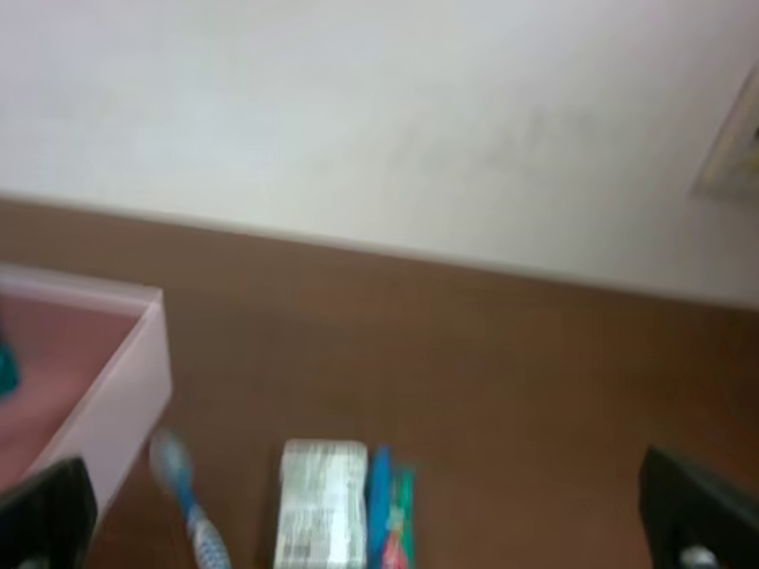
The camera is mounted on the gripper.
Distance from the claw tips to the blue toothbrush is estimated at 11.0 inches.
